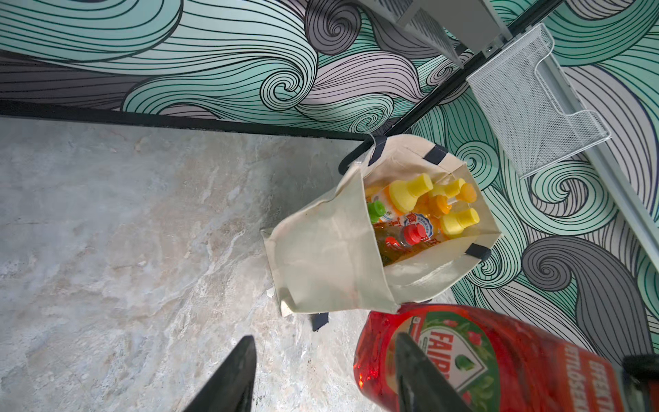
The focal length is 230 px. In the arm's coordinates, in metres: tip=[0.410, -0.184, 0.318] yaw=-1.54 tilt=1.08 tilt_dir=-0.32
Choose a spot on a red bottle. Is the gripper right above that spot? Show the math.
Red bottle: pixel (509, 366)
Where the gripper would land: (205, 345)
Error right in the picture ≈ 0.134 m
Error up in the picture ≈ -0.013 m
Picture right, in the arm's axes = (cos(yaw), sin(yaw)) = (cos(-1.54), sin(-1.54)) = (0.031, -1.000)
Picture up, in the arm's axes = (-sin(yaw), cos(yaw)) = (1.000, 0.031)
Move = error right * picture right + error up * picture up = 0.134 * (0.031, -1.000) + (-0.013) * (1.000, 0.031) = (-0.009, -0.134) m
Goal = tip + move = (0.410, -0.184) + (-0.009, -0.134) = (0.401, -0.318) m
Distance to move = sqrt((-0.009)^2 + (-0.134)^2) = 0.134 m
Lined up (within 0.02 m)? 0.134 >= 0.02, so no
